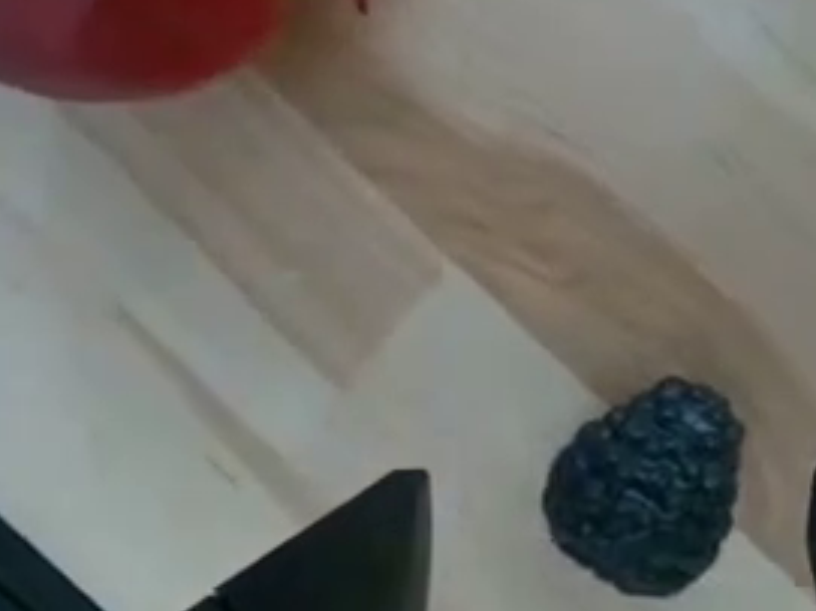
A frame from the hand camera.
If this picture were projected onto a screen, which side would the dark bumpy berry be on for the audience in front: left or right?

right

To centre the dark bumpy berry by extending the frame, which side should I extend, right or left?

right

